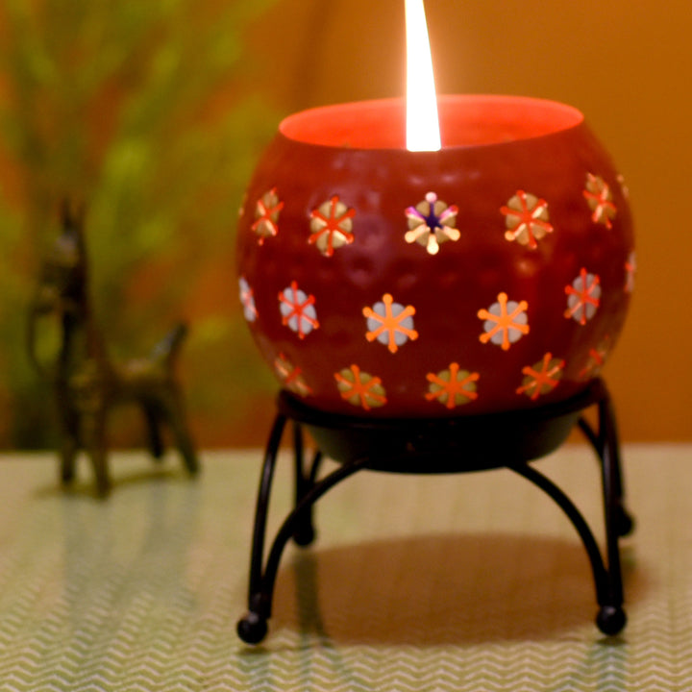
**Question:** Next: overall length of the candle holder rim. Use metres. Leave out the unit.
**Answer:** 0.08

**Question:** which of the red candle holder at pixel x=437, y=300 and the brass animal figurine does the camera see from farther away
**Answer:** brass animal figurine

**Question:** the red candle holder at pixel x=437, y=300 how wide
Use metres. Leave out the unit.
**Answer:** 0.09

